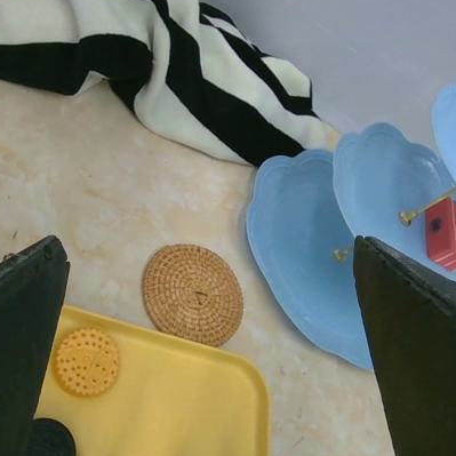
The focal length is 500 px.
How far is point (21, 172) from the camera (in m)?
0.425
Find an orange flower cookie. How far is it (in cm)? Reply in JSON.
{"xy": [88, 356], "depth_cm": 35.5}
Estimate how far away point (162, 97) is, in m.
0.512
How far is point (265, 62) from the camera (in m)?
0.649
